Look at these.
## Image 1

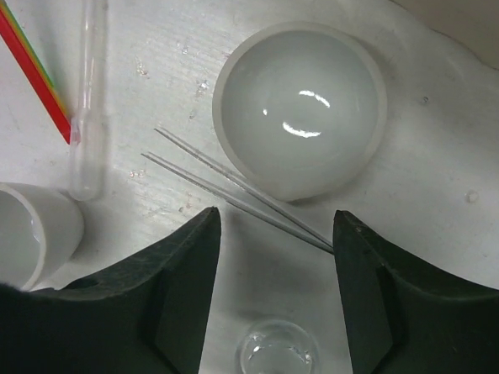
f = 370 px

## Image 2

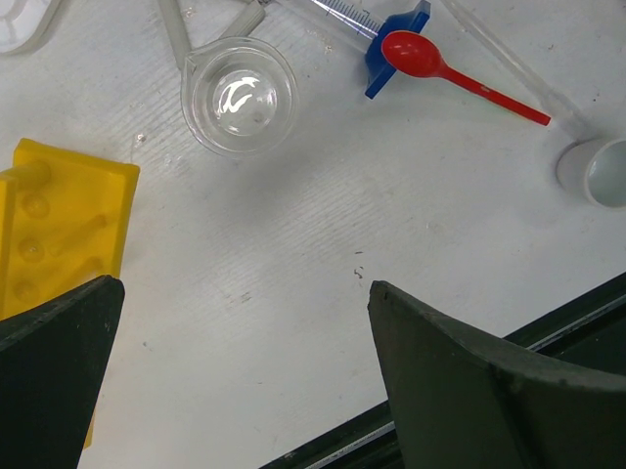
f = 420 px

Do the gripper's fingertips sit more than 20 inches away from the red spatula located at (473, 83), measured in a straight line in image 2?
No

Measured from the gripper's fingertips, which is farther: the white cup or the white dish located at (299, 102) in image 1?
white cup

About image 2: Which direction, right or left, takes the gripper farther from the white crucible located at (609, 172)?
left

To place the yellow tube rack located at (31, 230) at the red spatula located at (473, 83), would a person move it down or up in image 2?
up

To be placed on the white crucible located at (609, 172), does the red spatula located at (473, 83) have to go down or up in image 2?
down

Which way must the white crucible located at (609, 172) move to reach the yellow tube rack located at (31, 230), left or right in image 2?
left

